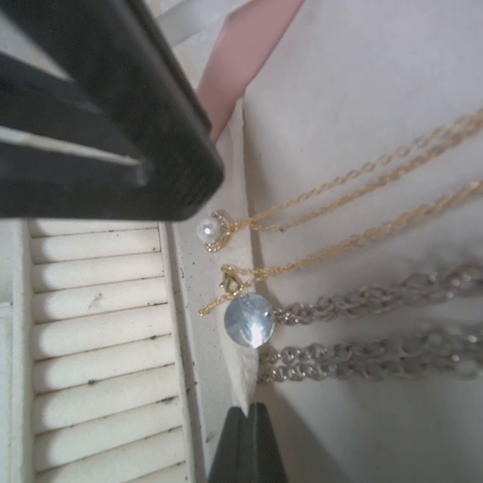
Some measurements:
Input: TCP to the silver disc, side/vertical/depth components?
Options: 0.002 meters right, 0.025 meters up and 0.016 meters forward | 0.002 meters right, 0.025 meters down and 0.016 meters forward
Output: 0.002 meters right, 0.025 meters up and 0.016 meters forward
